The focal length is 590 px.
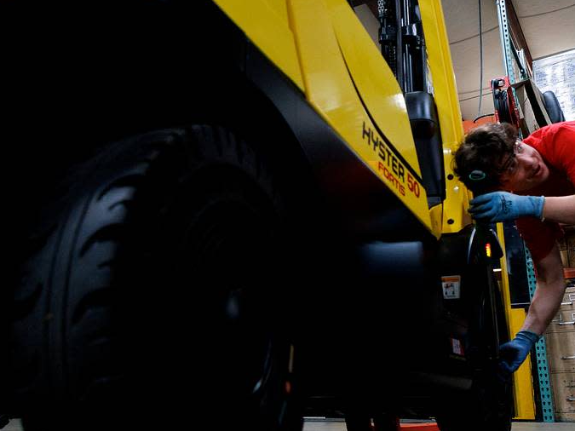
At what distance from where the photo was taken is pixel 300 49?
1066 mm

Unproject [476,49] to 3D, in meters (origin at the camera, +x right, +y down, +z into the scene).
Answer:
(2.79, -2.44, 8.37)

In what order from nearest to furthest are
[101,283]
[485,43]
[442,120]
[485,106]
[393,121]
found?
1. [101,283]
2. [393,121]
3. [442,120]
4. [485,43]
5. [485,106]

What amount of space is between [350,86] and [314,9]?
0.66 feet

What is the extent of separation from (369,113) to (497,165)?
0.80 metres

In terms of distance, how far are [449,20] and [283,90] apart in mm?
7466

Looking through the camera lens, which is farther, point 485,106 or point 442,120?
point 485,106

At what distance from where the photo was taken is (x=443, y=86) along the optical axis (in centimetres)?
236

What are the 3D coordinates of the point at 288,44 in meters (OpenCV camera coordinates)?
(0.00, -0.30, 1.03)

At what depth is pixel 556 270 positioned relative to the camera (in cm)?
236

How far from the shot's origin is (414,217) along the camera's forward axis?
1696 mm

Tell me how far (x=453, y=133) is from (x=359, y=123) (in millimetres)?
1268

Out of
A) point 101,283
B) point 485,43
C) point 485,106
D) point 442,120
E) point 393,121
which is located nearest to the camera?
point 101,283

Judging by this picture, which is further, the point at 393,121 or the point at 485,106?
the point at 485,106

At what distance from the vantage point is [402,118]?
173cm

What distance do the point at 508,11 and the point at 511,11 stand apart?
171 mm

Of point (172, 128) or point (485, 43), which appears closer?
point (172, 128)

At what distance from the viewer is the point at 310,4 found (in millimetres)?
1155

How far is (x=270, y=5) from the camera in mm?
988

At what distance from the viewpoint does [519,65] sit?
13.2ft

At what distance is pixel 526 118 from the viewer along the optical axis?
3.85 meters

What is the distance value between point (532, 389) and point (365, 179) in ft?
13.1

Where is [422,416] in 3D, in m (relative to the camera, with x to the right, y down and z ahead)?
(0.57, 0.84, 2.48)
